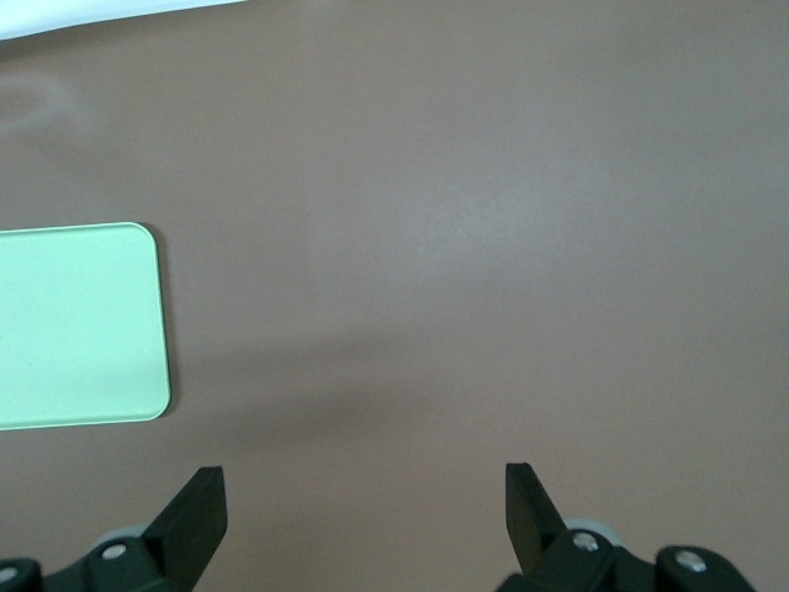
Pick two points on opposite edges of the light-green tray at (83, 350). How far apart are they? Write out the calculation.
True size ~ 26.6 cm
Edges: (73, 227), (86, 424)
Size in pixels = sqrt((86 - 73)**2 + (424 - 227)**2) = 197 px
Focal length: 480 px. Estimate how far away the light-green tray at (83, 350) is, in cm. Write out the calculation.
Depth = focal length * true size / size in pixels = 480 * 26.6 / 197 = 64.8 cm
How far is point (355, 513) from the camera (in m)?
0.65
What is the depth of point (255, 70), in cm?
62.1
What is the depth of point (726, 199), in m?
0.62
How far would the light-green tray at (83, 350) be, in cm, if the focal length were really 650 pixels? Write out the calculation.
Depth = focal length * true size / size in pixels = 650 * 26.6 / 197 = 87.8 cm
